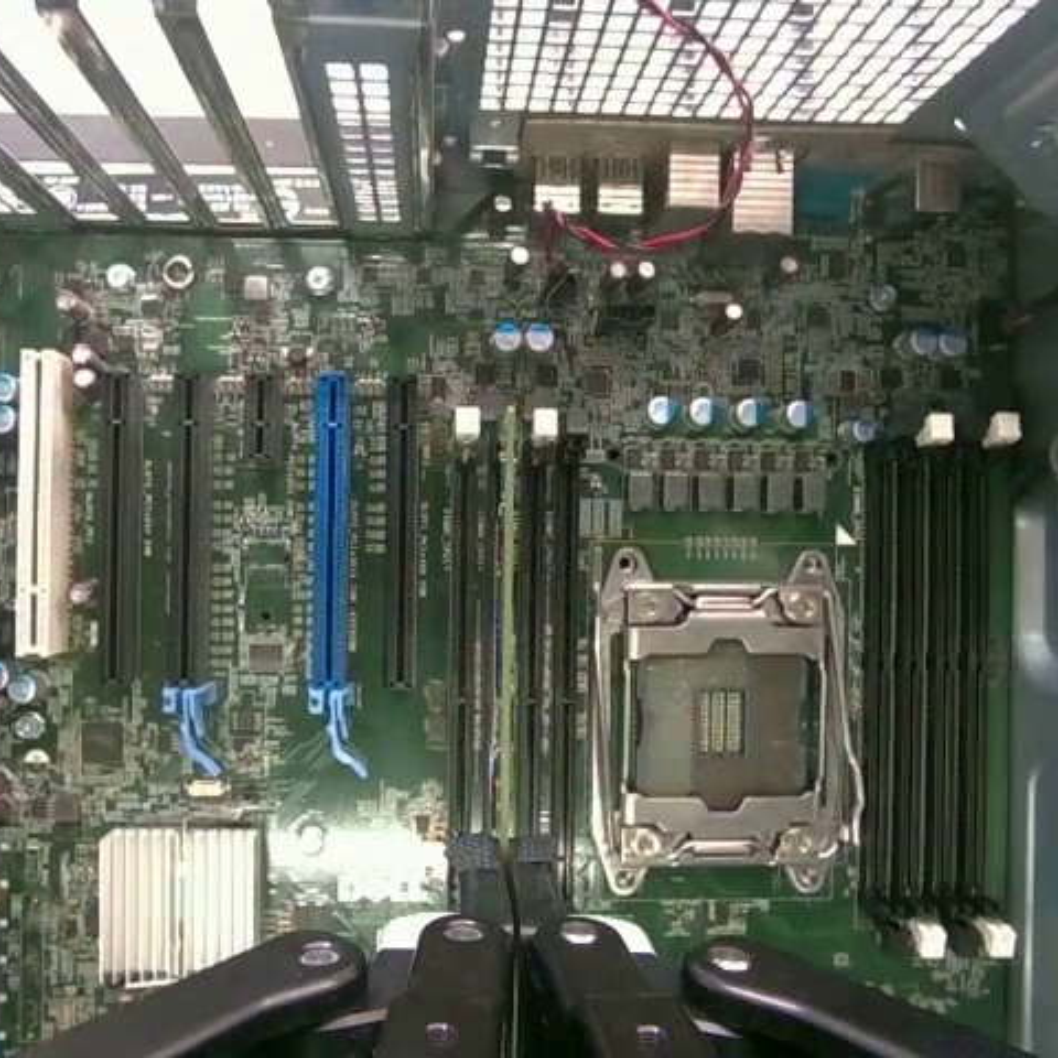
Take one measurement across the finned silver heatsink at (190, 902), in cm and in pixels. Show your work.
True size: about 4.6 cm
Opposite edges: (100, 902), (263, 902)
Apparent size = 263 - 100 = 163 px
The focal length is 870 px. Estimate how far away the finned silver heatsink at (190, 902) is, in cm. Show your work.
Distance = focal length * true size / apparent size = 870 * 4.6 / 163 = 24.6 cm
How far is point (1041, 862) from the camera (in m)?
0.253
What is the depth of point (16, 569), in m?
0.253
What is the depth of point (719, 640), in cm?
25.4
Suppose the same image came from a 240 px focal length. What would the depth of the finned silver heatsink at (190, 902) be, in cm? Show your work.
Distance = focal length * true size / apparent size = 240 * 4.6 / 163 = 6.8 cm
